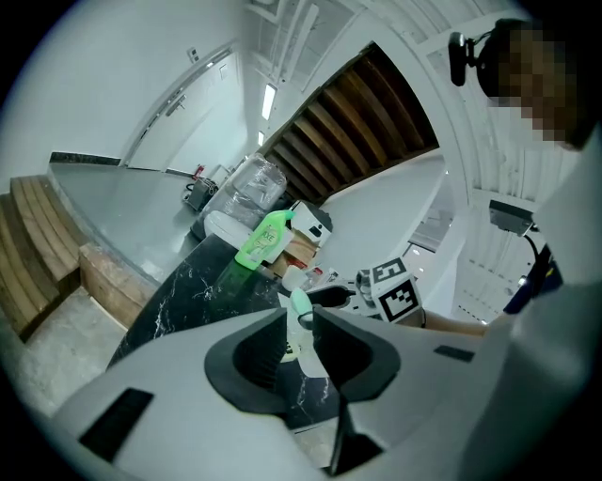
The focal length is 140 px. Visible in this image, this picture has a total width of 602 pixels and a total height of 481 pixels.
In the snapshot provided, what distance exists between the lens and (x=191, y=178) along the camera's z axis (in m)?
2.687

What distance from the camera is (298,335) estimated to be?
33.1 cm

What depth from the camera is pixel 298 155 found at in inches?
81.90

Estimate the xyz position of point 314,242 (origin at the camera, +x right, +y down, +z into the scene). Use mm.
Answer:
(133, 47, 1438)

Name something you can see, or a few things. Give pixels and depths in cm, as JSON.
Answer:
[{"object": "soap", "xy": [298, 302], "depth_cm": 22.3}]

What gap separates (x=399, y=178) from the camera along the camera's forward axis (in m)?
1.522

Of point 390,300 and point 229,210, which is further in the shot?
point 229,210

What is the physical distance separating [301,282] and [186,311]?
1.339 feet

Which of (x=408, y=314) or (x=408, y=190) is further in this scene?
(x=408, y=190)

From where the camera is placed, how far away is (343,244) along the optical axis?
5.264 feet

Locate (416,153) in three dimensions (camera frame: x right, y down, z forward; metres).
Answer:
(1.338, -0.992, 1.244)

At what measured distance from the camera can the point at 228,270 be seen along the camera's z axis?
1.152 feet

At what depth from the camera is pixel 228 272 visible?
0.342m

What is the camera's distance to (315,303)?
0.918 feet

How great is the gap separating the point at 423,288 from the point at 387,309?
1.856m

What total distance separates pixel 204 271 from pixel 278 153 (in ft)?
7.611

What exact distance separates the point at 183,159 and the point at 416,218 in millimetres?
3725

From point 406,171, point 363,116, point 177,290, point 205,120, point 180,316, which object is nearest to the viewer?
point 180,316
